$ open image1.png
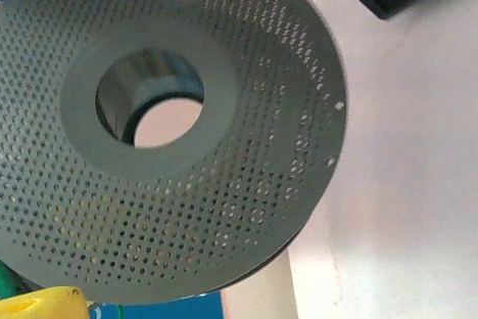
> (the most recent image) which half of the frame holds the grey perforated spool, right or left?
left
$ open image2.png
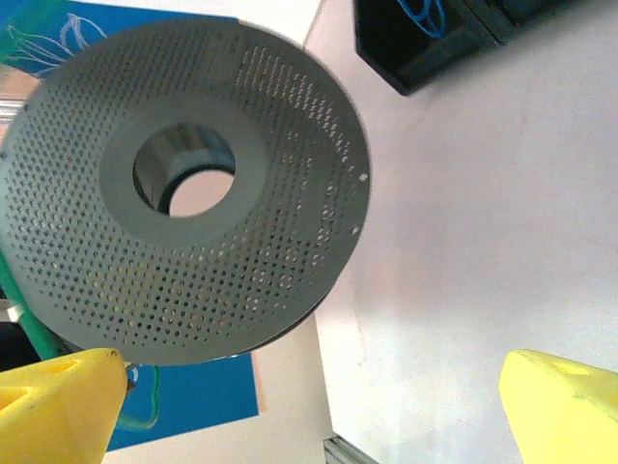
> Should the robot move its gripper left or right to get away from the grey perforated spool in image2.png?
right
